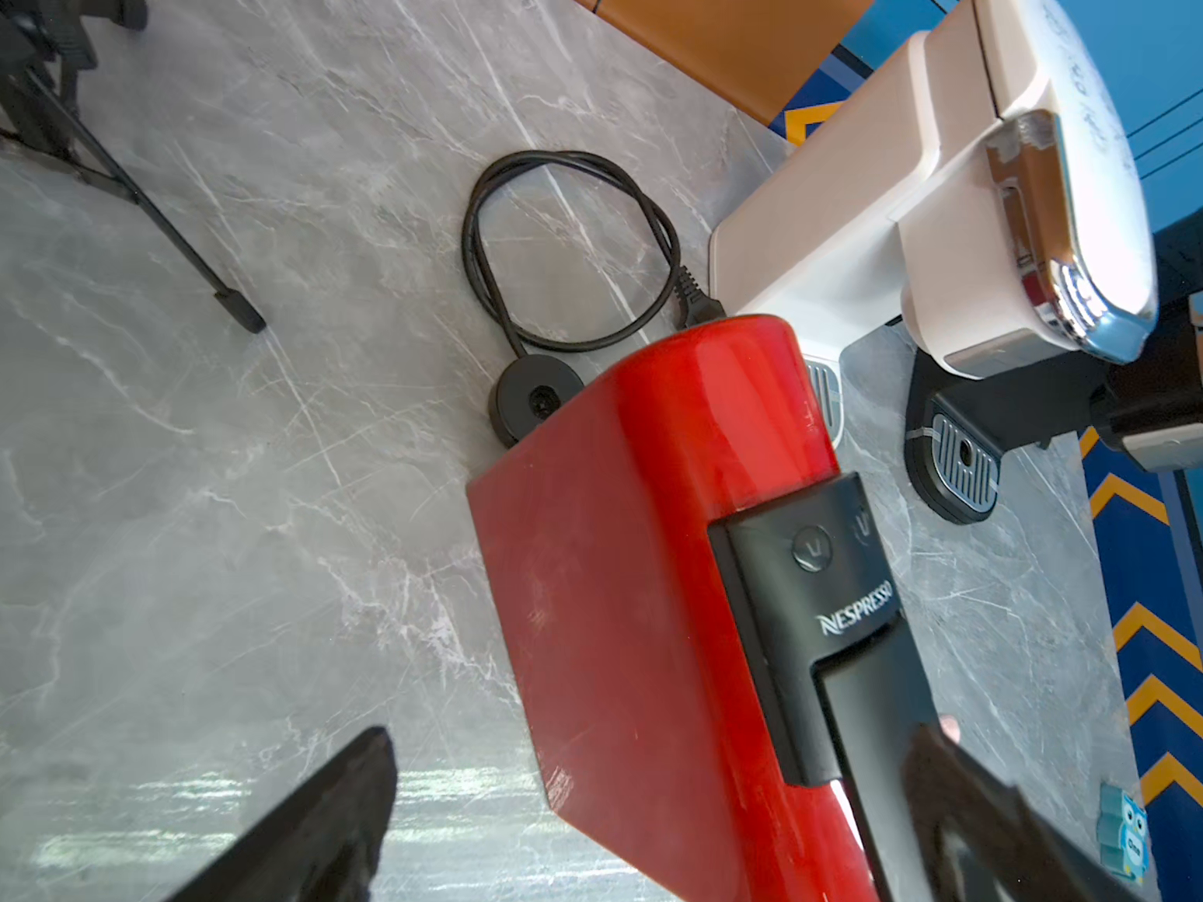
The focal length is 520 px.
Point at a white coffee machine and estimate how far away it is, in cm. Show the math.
Position in the image: (957, 208)
Opposite edges: (878, 70), (963, 376)
Span in the image = sqrt((963 - 878)^2 + (376 - 70)^2) = 318 px
Actual span ≈ 17.6 cm
Depth = focal length * actual span / span in the image = 520 * 17.6 / 318 = 28.8 cm
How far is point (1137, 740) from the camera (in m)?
0.652
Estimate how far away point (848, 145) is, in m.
0.321
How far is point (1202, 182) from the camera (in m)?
0.582
